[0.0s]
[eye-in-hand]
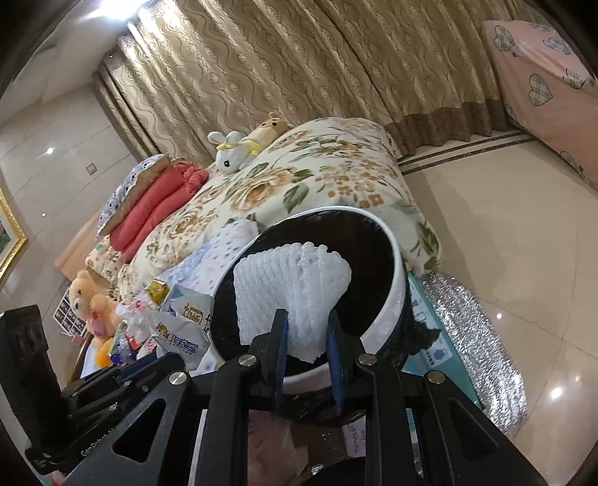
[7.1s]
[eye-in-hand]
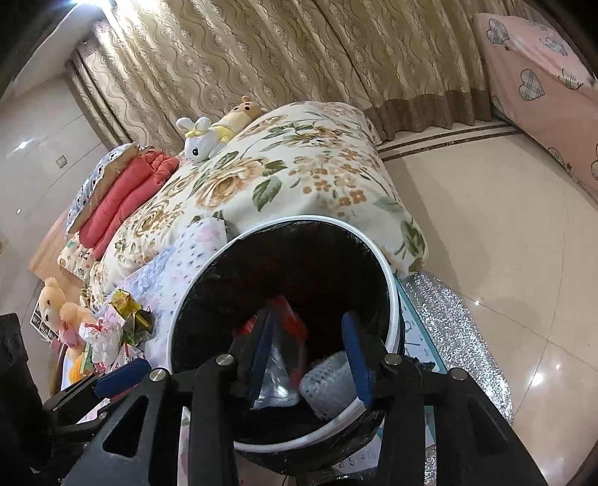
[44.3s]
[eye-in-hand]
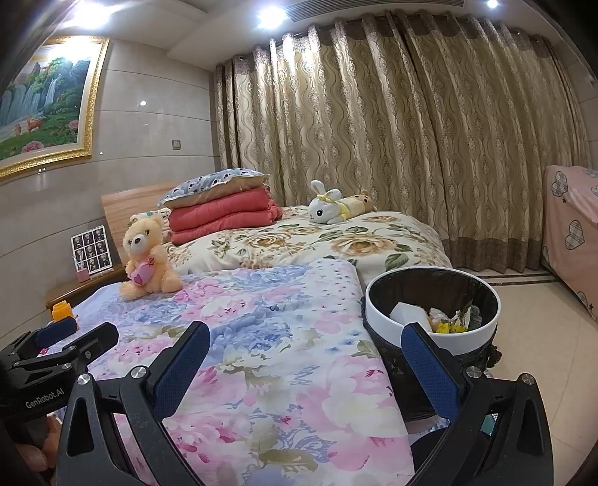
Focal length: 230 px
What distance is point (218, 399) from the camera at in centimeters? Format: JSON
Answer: {"estimate_cm": 19.1}
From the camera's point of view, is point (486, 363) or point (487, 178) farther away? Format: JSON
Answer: {"estimate": "point (487, 178)"}
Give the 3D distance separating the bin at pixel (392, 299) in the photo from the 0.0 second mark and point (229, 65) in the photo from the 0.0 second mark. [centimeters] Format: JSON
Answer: {"estimate_cm": 164.4}
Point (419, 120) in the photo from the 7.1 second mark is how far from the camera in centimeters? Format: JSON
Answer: {"estimate_cm": 115.7}
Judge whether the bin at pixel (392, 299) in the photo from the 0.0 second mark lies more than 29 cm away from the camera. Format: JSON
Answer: {"estimate": false}
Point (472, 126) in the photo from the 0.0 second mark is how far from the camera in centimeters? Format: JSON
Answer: {"estimate_cm": 105.7}
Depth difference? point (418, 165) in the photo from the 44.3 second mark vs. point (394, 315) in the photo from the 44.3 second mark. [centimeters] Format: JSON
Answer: {"estimate_cm": 109.6}
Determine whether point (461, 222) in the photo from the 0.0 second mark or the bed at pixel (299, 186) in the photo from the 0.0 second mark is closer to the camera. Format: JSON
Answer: {"estimate": "bed at pixel (299, 186) in the photo from the 0.0 second mark"}
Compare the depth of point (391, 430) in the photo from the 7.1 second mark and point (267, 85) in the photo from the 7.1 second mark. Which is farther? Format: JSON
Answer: {"estimate": "point (267, 85) in the photo from the 7.1 second mark"}
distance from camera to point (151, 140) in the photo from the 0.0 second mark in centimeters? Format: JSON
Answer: {"estimate_cm": 142.4}
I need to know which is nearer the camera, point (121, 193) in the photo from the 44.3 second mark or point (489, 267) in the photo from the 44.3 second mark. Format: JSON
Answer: {"estimate": "point (121, 193) in the photo from the 44.3 second mark"}
